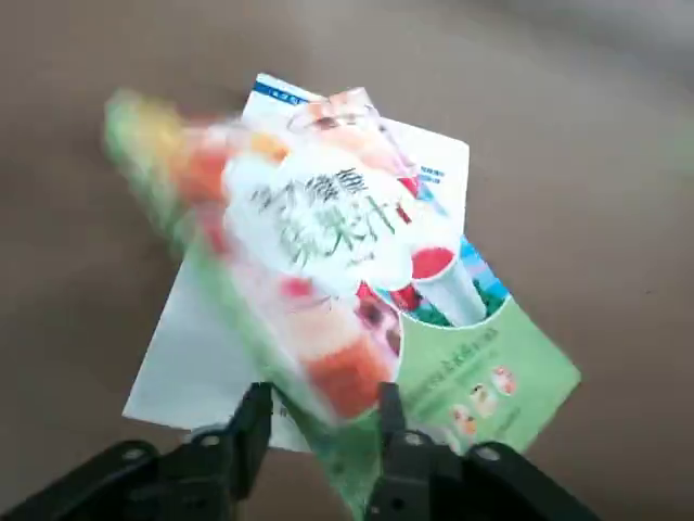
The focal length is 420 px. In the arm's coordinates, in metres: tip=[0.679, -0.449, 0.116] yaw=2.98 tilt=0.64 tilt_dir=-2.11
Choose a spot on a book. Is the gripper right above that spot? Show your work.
Book: at (347, 381)
Going straight down, the gripper lands at: (306, 417)
Error right in the image: about 0.020 m
Error up in the image: about 0.019 m
Image right, in the arm's axes = (cos(yaw), sin(yaw)) = (cos(2.98), sin(2.98)) = (-0.987, 0.161)
Image up, in the arm's axes = (-sin(yaw), cos(yaw)) = (-0.161, -0.987)
Move = error right * image right + error up * image up = 0.020 * (-0.987, 0.161) + 0.019 * (-0.161, -0.987) = (-0.023, -0.016) m
Target = tip + move = (0.679, -0.449) + (-0.023, -0.016) = (0.656, -0.465) m
Distance to move = sqrt((-0.023)^2 + (-0.016)^2) = 0.028 m
Lined up (within 0.02 m)? 0.028 >= 0.02, so no
